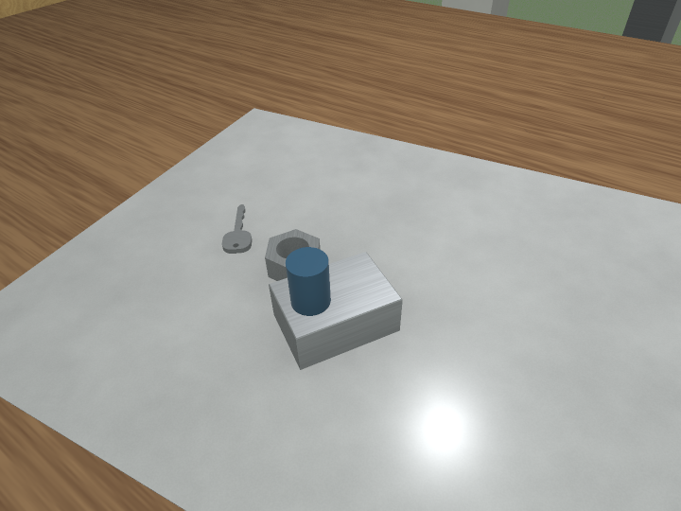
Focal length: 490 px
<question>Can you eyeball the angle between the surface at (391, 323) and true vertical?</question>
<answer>0 degrees</answer>
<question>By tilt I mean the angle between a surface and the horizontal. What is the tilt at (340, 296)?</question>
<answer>0 degrees</answer>
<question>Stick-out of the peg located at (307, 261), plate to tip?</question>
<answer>3 centimeters</answer>
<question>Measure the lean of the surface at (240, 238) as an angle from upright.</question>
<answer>89 degrees</answer>
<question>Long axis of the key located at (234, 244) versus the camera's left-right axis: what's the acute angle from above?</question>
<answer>87 degrees</answer>
